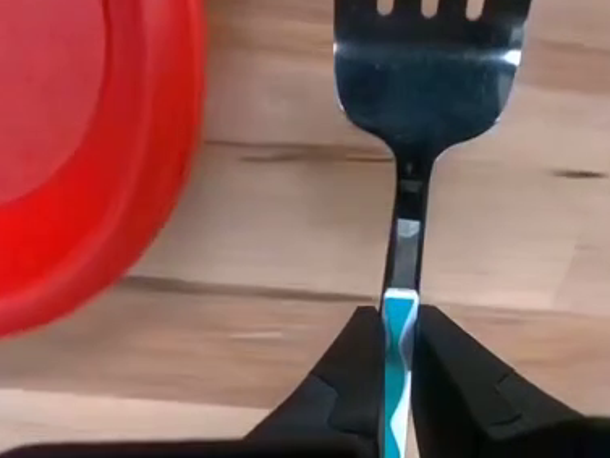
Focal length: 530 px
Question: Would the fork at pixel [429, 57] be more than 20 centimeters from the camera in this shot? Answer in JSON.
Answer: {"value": false}

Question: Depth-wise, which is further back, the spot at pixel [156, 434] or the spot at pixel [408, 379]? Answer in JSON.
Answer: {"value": "spot at pixel [156, 434]"}

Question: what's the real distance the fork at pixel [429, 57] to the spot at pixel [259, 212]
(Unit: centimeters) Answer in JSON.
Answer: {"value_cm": 5.2}

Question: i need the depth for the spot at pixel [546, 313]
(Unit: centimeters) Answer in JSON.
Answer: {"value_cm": 13.1}

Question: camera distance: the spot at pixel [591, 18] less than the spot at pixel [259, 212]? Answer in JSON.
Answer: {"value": true}

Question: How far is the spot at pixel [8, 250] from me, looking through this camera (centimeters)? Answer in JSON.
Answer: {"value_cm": 12.0}

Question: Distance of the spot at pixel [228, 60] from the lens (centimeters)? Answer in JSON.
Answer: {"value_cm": 10.6}

